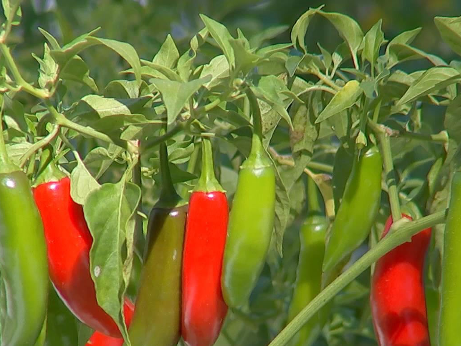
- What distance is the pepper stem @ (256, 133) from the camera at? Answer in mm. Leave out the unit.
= 429
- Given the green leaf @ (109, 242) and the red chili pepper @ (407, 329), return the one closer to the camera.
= green leaf
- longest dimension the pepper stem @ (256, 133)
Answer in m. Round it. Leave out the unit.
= 0.03
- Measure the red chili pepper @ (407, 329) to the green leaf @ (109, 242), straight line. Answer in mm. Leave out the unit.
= 130
